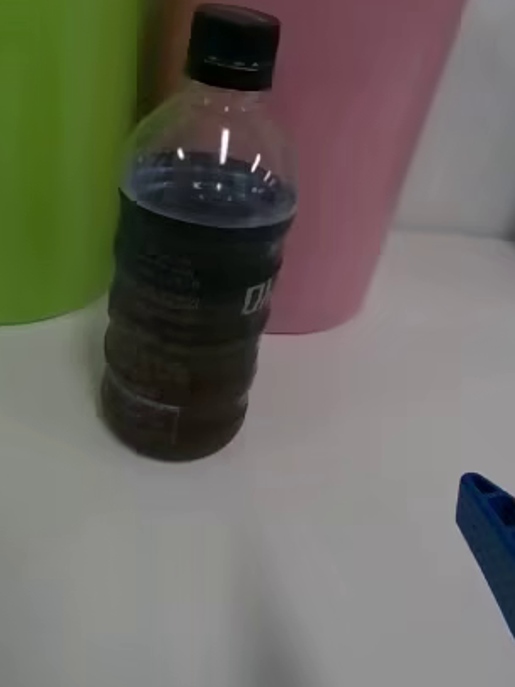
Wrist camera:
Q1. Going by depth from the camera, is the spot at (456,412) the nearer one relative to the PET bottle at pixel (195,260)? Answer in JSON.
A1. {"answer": false}

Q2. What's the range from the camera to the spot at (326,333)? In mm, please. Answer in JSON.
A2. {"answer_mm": 411}

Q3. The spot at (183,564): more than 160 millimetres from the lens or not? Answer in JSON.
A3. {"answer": true}

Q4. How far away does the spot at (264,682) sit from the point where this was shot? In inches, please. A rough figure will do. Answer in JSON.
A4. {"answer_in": 9}

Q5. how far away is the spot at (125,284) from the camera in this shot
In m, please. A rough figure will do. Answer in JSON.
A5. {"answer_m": 0.26}

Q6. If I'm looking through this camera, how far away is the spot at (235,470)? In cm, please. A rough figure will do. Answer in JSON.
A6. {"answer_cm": 30}

